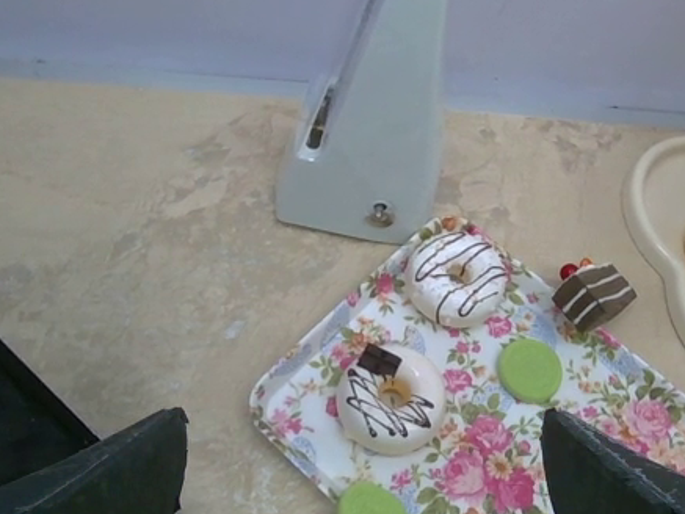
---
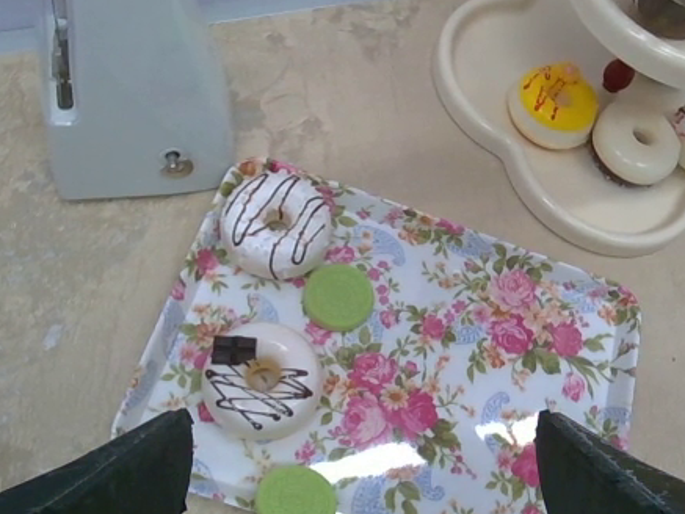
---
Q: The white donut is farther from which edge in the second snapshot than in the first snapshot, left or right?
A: right
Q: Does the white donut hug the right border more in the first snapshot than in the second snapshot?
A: yes
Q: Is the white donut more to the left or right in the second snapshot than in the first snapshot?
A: left
